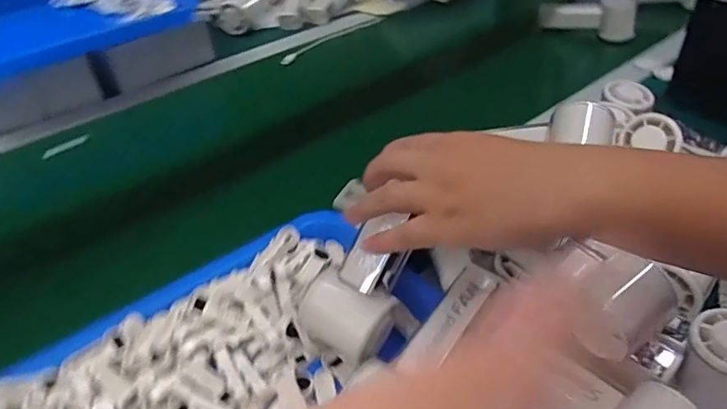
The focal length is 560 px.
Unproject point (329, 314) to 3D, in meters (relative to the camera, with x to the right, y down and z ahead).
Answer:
(-0.024, 0.080, 0.418)

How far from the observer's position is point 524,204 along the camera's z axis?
0.303 meters

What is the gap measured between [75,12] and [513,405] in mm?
842

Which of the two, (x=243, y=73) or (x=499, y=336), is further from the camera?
(x=243, y=73)

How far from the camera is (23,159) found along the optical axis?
72.1 centimetres

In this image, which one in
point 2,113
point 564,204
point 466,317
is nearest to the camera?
point 564,204

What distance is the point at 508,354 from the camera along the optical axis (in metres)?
0.400

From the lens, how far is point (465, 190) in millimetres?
319

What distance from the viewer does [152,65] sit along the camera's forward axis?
0.835 m

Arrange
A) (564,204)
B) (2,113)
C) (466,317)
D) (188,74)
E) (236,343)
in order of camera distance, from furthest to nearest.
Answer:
1. (188,74)
2. (2,113)
3. (236,343)
4. (466,317)
5. (564,204)

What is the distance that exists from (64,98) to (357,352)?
1.980ft

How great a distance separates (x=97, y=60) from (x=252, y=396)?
1.896 feet

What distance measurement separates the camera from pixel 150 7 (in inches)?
33.03

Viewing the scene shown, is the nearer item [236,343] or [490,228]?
[490,228]

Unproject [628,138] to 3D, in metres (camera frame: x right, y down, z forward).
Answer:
(0.259, -0.064, 0.518)

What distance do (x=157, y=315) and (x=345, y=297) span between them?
0.526ft

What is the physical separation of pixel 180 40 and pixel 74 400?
57.1 cm

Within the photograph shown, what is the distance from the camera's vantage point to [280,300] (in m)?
0.469

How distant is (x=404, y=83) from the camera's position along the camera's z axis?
86.3 centimetres

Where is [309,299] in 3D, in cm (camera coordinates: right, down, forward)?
(-4.0, 7.2, 43.6)

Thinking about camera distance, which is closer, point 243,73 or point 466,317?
point 466,317

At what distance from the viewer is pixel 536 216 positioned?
0.304 meters
